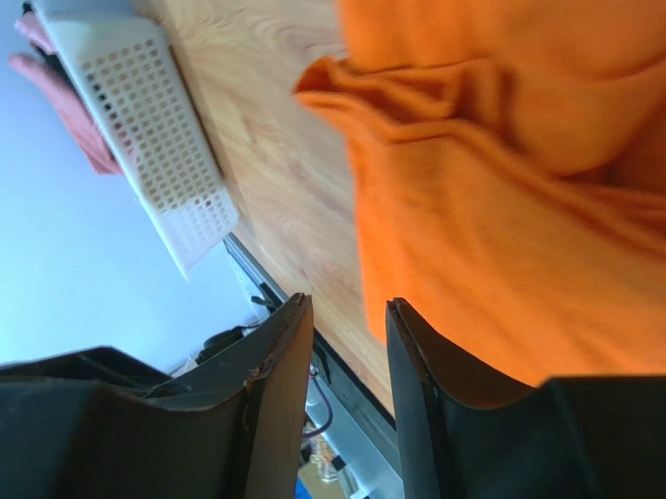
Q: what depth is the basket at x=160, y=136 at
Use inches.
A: 20.2 inches
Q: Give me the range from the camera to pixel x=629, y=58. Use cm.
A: 10.6 centimeters
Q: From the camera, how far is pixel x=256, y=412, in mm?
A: 63 millimeters
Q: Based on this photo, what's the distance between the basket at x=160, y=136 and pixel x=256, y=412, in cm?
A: 50.9 centimeters
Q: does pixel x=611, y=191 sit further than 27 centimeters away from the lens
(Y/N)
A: N
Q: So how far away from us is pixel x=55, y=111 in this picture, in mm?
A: 647 millimeters
